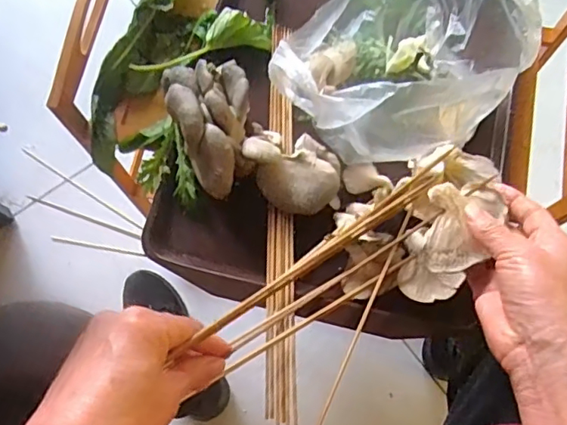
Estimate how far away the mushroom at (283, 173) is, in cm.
49.8
